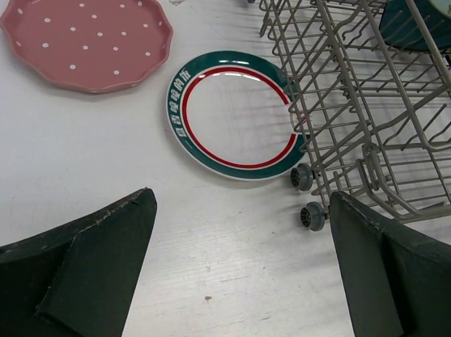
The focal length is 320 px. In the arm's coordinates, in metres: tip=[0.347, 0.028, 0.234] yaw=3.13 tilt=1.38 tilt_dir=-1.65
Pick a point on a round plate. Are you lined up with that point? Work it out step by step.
Round plate: at (228, 102)
Spot straight below the gripper: (183, 270)
Error right in the image ≈ 0.037 m
Error up in the image ≈ 0.221 m
Image right, in the arm's axes = (cos(yaw), sin(yaw)) = (cos(3.13), sin(3.13)) = (-1.000, 0.012)
Image up, in the arm's axes = (-sin(yaw), cos(yaw)) = (-0.012, -1.000)
Move = error right × image right + error up × image up = 0.037 × (-1.000, 0.012) + 0.221 × (-0.012, -1.000) = (-0.040, -0.221) m
Goal = tip + move = (0.347, 0.028) + (-0.040, -0.221) = (0.307, -0.193) m
Distance to move = √((-0.040)² + (-0.221)²) = 0.225 m
Lined up (within 0.02 m)? 0.225 ≥ 0.02, so no
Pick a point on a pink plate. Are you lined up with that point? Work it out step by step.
Pink plate: at (86, 29)
Spot straight below the gripper: (183, 270)
Error right in the image ≈ -0.158 m
Error up in the image ≈ 0.288 m
Image right, in the arm's axes = (cos(yaw), sin(yaw)) = (cos(3.13), sin(3.13)) = (-1.000, 0.012)
Image up, in the arm's axes = (-sin(yaw), cos(yaw)) = (-0.012, -1.000)
Move = error right × image right + error up × image up = -0.158 × (-1.000, 0.012) + 0.288 × (-0.012, -1.000) = (0.155, -0.290) m
Goal = tip + move = (0.347, 0.028) + (0.155, -0.290) = (0.502, -0.262) m
Distance to move = √(0.155² + (-0.290)²) = 0.329 m
Lined up (within 0.02 m)? 0.329 ≥ 0.02, so no
